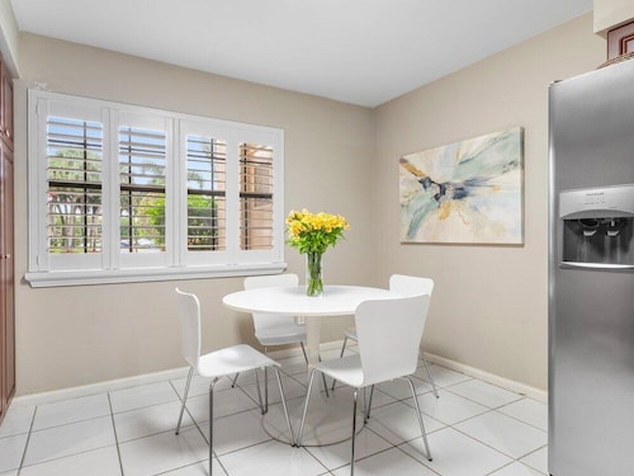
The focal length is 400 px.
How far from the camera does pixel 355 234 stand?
4209 millimetres

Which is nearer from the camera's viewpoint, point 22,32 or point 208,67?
point 22,32

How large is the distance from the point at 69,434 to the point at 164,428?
0.53 m

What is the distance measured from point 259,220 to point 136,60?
158 cm

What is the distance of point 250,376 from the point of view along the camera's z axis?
3.29m

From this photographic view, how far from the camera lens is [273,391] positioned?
293 centimetres

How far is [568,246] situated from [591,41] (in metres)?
1.59

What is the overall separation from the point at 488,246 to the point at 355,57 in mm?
1792

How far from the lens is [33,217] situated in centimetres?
273

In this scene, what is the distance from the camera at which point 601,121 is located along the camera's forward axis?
1.58 meters

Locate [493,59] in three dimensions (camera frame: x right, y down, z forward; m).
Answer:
(1.35, -1.36, 3.06)

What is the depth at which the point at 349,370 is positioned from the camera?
6.73ft

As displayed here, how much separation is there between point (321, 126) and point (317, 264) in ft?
6.51

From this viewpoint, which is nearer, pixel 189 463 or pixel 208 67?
pixel 189 463

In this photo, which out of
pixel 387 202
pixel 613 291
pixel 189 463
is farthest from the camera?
pixel 387 202

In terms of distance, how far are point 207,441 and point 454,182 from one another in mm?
2613

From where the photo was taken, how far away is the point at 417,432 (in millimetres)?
2313

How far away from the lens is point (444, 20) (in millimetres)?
2577

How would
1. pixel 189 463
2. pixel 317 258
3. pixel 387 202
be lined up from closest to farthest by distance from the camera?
pixel 189 463, pixel 317 258, pixel 387 202

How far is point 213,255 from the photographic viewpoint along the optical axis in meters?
3.40

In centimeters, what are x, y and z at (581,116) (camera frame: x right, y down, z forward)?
(109, -50, 164)

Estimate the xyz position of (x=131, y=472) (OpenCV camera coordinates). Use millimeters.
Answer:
(-898, 1135, 1941)

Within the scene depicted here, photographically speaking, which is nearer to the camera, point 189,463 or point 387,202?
point 189,463
